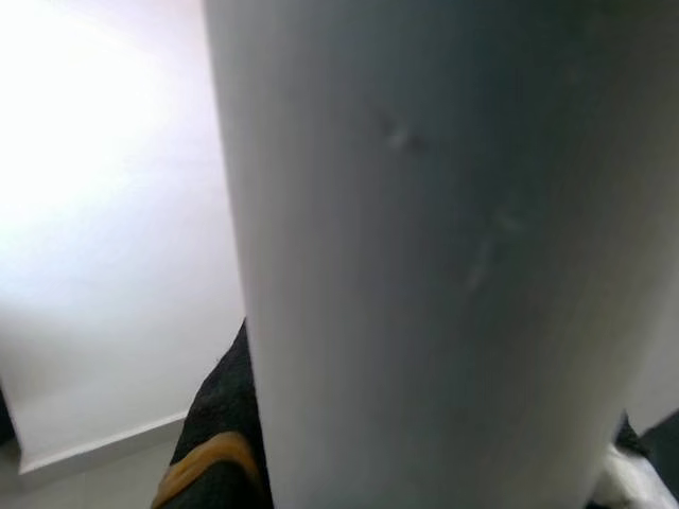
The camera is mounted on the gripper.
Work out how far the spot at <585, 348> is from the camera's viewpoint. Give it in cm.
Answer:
7.2 centimetres.
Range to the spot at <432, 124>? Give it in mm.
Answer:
49 millimetres.
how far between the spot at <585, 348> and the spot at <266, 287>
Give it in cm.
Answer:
5.4 centimetres.
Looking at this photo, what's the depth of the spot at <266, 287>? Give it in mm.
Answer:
65 millimetres.
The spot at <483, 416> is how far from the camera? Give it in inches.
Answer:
2.4 inches.
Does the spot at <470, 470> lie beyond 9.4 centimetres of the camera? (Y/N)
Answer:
N.
